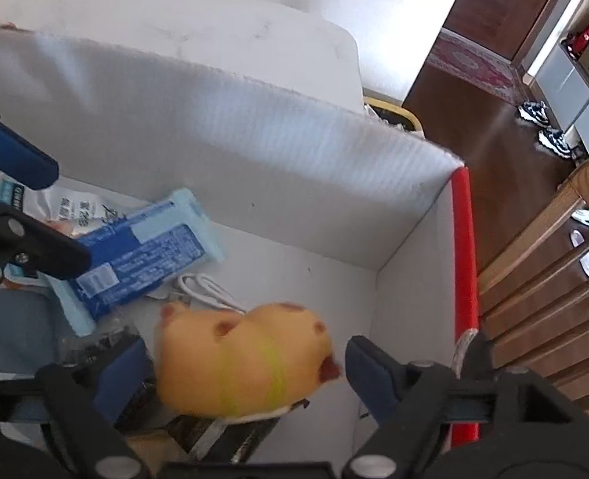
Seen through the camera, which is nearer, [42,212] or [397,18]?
[42,212]

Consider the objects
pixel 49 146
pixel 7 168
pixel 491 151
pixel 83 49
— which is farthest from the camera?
pixel 491 151

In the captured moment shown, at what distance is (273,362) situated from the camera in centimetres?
13.4

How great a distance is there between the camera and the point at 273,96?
196 mm

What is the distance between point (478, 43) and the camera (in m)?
2.545

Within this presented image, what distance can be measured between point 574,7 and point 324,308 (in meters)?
2.857

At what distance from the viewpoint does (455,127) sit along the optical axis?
188.8 centimetres

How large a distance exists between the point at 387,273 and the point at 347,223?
0.138 feet

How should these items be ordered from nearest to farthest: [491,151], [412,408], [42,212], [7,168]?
1. [412,408]
2. [7,168]
3. [42,212]
4. [491,151]

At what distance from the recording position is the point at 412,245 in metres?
0.237

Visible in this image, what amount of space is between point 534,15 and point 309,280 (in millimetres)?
2998

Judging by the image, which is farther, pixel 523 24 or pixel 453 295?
pixel 523 24

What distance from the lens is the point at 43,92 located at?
0.206m

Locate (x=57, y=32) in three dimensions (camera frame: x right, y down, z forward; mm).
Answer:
(-235, -213, 354)

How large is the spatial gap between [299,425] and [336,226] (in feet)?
0.378

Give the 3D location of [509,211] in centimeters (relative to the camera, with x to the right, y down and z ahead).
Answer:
(90.6, -11.6, 165.9)

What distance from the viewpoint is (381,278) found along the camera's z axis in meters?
0.272

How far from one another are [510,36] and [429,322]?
3029mm

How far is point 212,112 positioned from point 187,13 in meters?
0.297

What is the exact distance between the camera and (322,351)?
0.146m

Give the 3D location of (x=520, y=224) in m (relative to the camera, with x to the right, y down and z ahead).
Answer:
(0.947, -0.063, 1.633)

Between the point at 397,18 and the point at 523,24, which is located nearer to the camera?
the point at 397,18

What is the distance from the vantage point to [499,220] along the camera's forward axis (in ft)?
5.284
